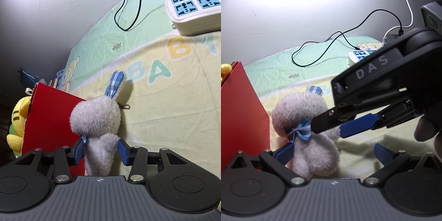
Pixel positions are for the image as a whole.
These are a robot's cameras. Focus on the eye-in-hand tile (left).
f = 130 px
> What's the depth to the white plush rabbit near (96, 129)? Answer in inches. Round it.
5 inches
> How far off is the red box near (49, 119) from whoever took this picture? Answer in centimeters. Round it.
20 centimeters
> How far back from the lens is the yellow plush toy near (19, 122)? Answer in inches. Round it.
7 inches
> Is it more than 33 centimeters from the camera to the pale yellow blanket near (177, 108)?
Nope
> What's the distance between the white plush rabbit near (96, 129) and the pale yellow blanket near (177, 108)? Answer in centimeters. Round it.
9 centimeters
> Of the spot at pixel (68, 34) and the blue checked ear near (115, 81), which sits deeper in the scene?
The spot at pixel (68, 34)
